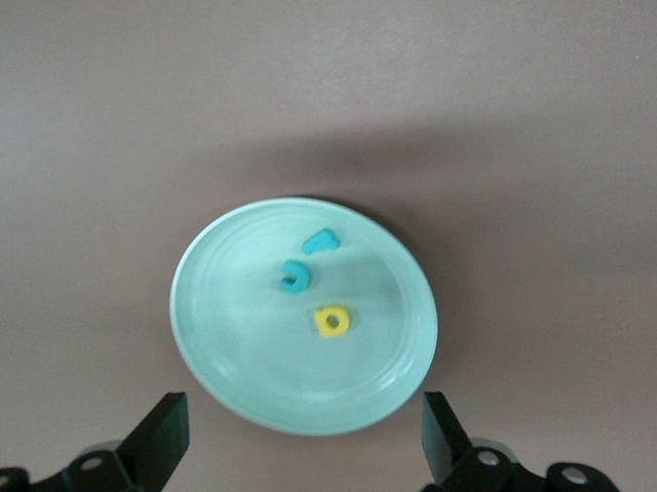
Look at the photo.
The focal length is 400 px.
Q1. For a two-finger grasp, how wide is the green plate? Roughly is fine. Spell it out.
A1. nineteen centimetres

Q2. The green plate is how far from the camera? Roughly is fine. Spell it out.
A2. thirty-one centimetres

